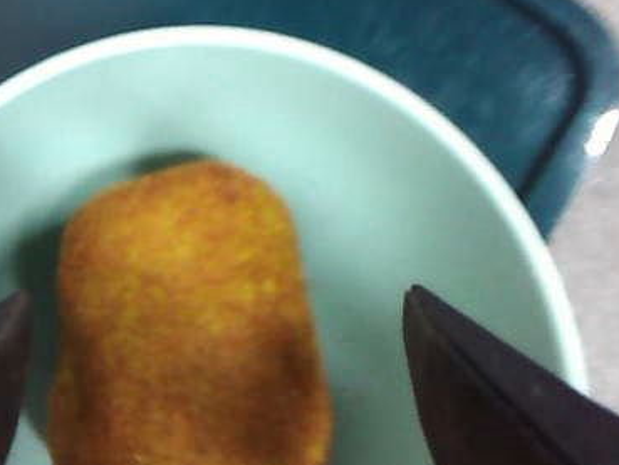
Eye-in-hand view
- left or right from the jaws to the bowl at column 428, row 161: right
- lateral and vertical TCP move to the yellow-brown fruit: 7 millimetres left / 12 millimetres down
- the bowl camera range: 149 millimetres
